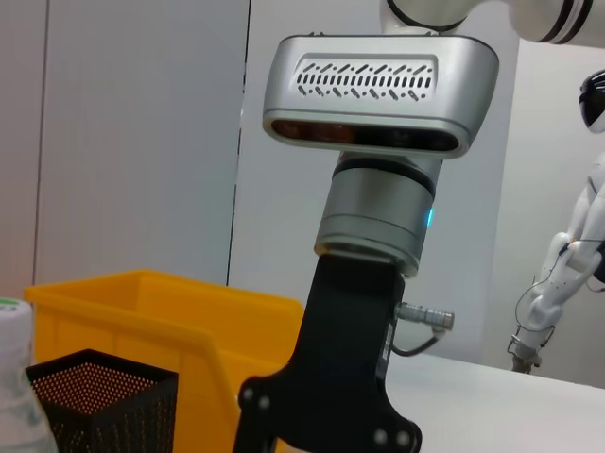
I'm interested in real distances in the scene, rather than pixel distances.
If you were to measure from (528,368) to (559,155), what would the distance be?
1000mm

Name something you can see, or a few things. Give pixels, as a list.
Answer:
- black mesh pen holder [105, 397]
- yellow bin [143, 312]

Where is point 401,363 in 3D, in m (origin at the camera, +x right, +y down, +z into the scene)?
(0.138, 0.178, 0.763)

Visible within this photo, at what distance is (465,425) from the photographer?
0.585 m

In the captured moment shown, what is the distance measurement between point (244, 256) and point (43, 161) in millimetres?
425

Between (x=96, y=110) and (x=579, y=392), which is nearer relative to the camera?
(x=96, y=110)

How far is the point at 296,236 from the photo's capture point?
90.6 centimetres

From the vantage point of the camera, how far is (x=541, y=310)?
1.849 metres

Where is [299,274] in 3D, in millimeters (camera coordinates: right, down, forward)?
(4, 71, 908)

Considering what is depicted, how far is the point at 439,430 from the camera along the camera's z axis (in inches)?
22.20

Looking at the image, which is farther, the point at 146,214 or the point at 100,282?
the point at 146,214

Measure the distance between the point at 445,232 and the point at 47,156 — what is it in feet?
1.766

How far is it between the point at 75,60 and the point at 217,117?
0.995ft

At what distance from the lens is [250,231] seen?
0.930 meters

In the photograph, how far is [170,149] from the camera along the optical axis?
0.753 metres

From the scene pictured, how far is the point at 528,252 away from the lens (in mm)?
2555

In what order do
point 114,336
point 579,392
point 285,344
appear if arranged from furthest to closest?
point 579,392, point 285,344, point 114,336

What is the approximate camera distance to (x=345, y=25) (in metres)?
0.867
